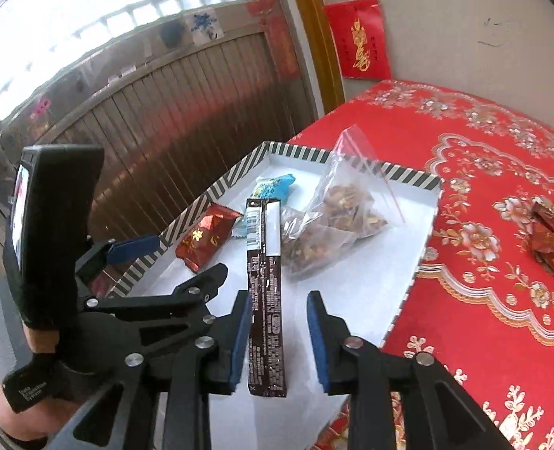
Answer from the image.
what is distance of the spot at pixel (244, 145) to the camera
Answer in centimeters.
Looks like 56.6 centimeters.
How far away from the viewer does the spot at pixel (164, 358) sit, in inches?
Maybe 2.7 inches.
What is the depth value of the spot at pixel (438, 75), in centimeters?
I'd say 42.5 centimeters.
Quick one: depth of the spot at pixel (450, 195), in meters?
0.209 meters, roughly.
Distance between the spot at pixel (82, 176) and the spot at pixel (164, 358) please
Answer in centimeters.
Around 7.2 centimeters.
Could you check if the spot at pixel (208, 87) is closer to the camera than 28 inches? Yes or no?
yes
